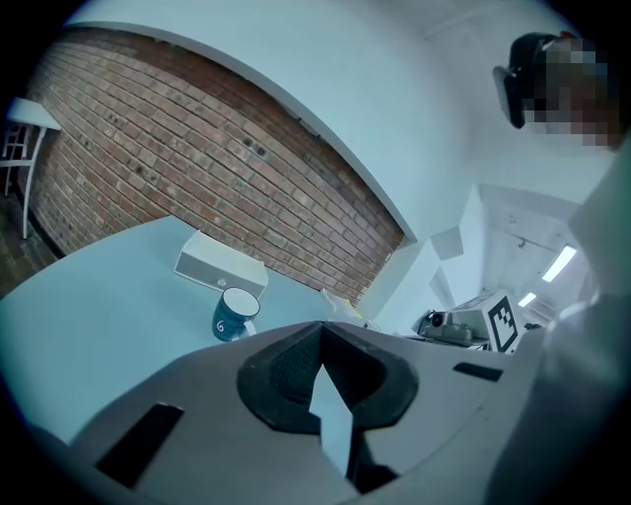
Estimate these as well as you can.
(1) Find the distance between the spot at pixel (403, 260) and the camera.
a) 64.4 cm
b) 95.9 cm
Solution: b) 95.9 cm
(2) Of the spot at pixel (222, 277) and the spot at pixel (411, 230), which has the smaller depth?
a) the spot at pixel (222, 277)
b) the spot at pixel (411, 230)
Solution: a) the spot at pixel (222, 277)
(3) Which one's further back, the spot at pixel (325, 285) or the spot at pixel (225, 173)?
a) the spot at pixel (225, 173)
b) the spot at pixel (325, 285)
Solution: b) the spot at pixel (325, 285)
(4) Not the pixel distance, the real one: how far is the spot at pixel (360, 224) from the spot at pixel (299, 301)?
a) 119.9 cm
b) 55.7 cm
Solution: b) 55.7 cm
